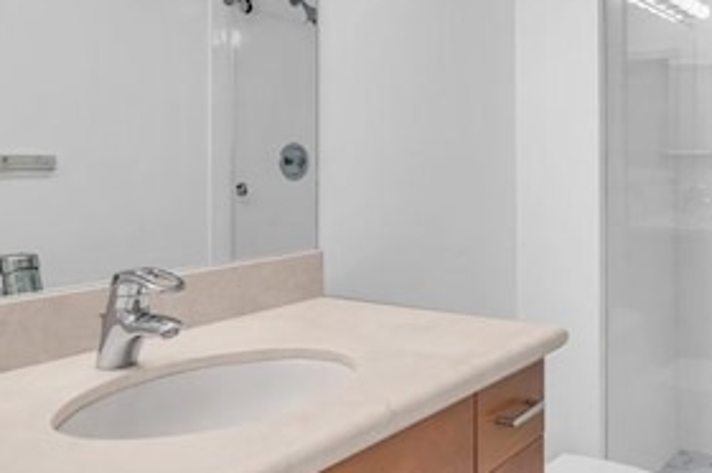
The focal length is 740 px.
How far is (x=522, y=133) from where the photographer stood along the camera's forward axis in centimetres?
240

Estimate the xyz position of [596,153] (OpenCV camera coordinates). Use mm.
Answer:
(759, -259, 2224)

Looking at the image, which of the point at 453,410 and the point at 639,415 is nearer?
the point at 453,410

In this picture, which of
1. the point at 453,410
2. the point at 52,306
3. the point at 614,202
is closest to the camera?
the point at 453,410

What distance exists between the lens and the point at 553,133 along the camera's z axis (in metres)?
2.32

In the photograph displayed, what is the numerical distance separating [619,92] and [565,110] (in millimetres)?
249

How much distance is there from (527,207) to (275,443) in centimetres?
170

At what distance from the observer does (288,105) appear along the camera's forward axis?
1724 millimetres

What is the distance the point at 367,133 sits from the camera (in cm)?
188

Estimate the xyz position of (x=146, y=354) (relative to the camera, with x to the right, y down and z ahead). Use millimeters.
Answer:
(-322, 184, 1342)

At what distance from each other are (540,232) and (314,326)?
115 centimetres

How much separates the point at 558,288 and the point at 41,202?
5.07 feet

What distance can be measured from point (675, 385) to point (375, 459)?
2.10 m

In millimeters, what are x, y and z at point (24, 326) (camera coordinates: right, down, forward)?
(-488, 129, 1307)

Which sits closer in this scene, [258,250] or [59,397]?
[59,397]

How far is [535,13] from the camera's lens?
92.0 inches

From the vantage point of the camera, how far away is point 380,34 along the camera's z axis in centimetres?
189

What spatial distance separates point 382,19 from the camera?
6.20 ft

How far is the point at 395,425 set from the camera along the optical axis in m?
0.97

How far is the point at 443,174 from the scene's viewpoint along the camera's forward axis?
2.12m

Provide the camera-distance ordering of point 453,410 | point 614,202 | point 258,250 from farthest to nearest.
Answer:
1. point 614,202
2. point 258,250
3. point 453,410

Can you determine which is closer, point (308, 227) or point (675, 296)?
point (308, 227)

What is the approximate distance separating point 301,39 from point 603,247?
3.88 ft
